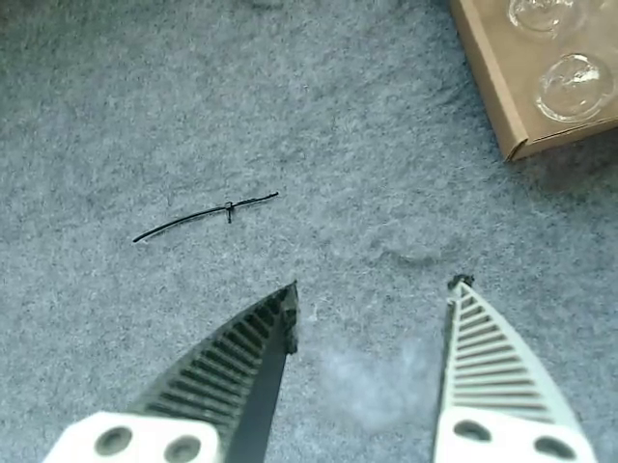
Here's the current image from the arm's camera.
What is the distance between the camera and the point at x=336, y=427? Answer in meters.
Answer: 0.260 meters
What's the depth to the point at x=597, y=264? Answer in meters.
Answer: 0.226 meters
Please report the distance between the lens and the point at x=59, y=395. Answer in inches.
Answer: 12.6 inches
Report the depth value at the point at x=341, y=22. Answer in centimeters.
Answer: 27.0 centimeters
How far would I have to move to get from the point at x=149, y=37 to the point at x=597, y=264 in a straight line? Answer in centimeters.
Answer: 31.6 centimeters
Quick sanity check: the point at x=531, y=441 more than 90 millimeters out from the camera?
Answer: No
